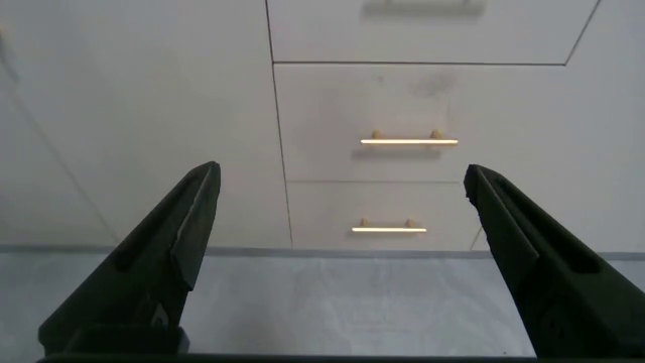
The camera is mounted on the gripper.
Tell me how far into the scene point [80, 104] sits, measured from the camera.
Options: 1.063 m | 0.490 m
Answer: 0.490 m
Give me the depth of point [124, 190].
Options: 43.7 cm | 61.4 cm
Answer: 61.4 cm
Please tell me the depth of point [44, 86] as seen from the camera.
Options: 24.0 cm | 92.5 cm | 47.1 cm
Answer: 47.1 cm
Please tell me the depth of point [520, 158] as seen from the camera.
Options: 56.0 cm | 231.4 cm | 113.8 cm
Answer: 56.0 cm
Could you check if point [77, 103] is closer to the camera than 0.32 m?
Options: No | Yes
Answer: No
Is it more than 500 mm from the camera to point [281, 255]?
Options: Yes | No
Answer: Yes
